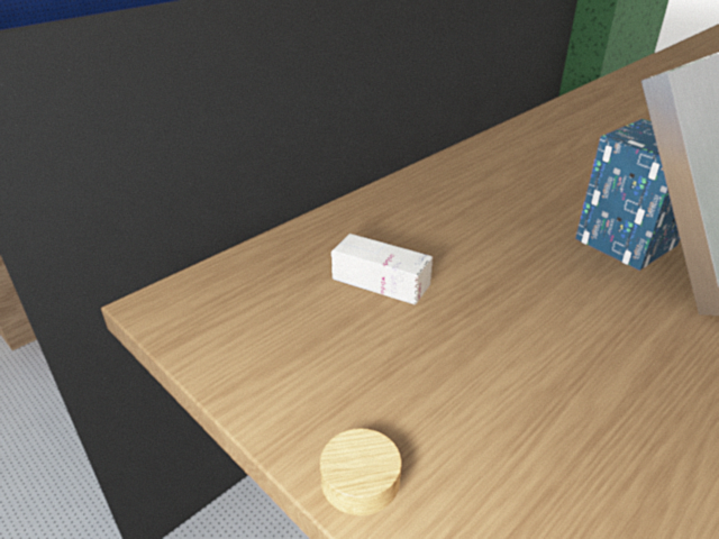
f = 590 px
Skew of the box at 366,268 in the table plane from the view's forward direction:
62 deg
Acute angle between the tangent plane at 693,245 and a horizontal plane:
90 deg
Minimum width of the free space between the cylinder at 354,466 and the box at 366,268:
176 mm
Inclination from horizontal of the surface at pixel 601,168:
90 deg
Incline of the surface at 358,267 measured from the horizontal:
90 deg
